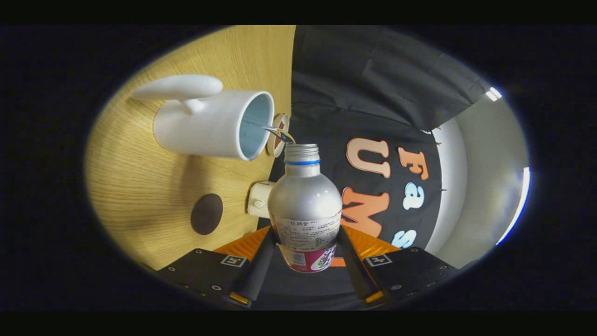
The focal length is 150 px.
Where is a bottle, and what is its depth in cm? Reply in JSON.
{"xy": [303, 199], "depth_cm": 10.5}
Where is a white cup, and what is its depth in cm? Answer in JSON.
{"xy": [208, 120], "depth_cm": 9.8}
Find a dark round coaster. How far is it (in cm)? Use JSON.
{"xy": [206, 215], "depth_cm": 23.5}
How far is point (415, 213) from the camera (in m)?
0.756
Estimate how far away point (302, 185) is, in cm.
11.0
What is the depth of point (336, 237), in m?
0.132
